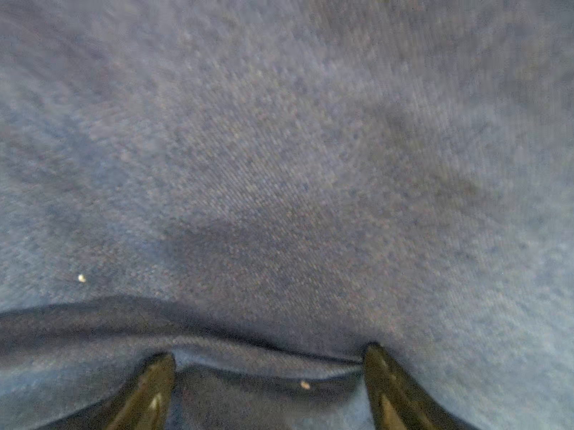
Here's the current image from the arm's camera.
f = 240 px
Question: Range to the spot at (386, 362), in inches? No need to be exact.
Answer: 3 inches

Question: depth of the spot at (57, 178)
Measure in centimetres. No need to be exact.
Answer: 7 centimetres

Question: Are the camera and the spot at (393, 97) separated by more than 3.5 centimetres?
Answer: yes

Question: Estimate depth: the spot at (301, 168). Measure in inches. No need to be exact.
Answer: 3 inches

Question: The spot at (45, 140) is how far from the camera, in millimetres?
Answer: 71 millimetres

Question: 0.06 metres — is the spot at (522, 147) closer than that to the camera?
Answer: no

